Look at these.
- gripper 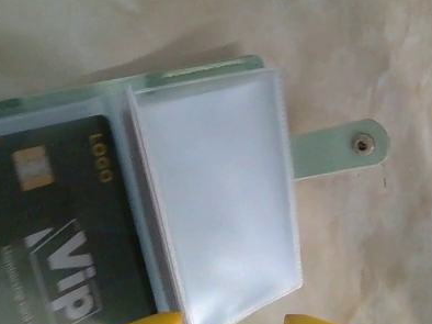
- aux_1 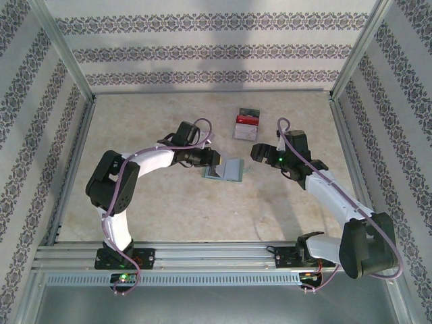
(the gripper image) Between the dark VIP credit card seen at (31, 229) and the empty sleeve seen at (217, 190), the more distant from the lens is the empty sleeve.
